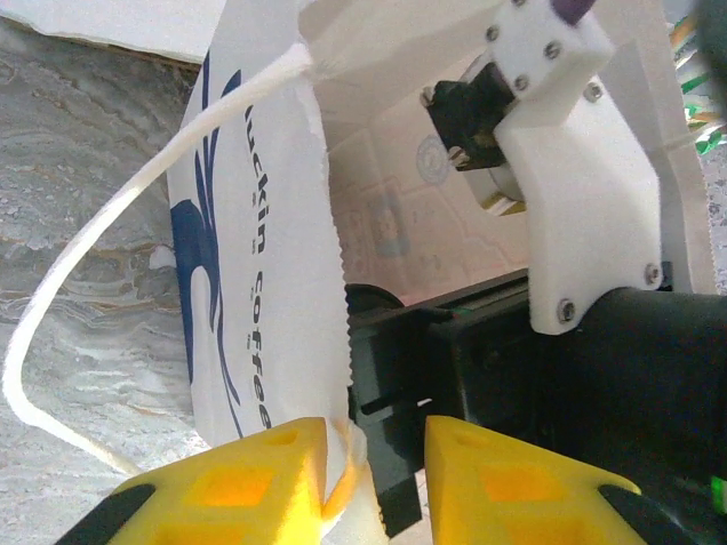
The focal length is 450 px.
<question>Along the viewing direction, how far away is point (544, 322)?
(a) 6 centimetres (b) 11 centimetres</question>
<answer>(b) 11 centimetres</answer>
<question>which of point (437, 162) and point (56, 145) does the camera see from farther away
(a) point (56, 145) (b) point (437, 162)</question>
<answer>(a) point (56, 145)</answer>
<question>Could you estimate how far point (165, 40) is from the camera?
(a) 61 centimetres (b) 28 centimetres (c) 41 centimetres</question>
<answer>(b) 28 centimetres</answer>
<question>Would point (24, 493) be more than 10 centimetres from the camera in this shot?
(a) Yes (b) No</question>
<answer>(a) Yes</answer>
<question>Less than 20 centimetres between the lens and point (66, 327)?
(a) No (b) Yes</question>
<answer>(a) No</answer>
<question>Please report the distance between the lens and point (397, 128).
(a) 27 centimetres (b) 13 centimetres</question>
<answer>(a) 27 centimetres</answer>
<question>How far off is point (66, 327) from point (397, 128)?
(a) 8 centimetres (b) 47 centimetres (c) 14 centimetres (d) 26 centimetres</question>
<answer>(d) 26 centimetres</answer>
